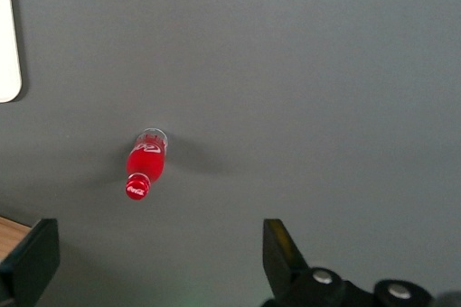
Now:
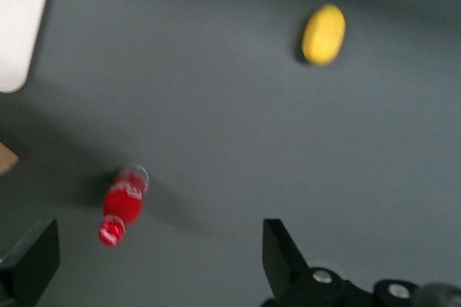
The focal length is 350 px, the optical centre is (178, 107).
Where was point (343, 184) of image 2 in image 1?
[356, 79]
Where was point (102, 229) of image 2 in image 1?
[129, 187]
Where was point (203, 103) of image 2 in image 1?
[192, 47]
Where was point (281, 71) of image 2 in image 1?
out of view
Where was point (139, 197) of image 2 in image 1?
[158, 151]
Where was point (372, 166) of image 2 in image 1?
[380, 51]
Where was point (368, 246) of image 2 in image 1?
[401, 131]
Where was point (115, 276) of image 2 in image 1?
[168, 236]
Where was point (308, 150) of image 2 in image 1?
[310, 57]
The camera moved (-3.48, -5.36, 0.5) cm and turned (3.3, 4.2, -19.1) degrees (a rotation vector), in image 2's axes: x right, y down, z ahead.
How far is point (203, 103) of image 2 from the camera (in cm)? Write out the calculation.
In image 1: (192, 47)
Lens distortion: small
Without the rotation = (192, 47) rotated by (-3.3, -4.2, 19.1) degrees = (182, 71)
Parallax in y = 71 − 103 = -32 px
Pixels from centre = 71 − 107 = -36 px
Depth = (focal length × move down − pixels from centre × move ahead) ÷ parallax = (350 × (-5.36) − (-36) × 0.5) ÷ (-32) = (-1876 − (-18)) ÷ (-32) = -1858 ÷ (-32) = 58.1 cm
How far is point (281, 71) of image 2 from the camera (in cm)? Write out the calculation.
In image 1: out of view, so can't triangulate
Depth ≈ 56.6 cm
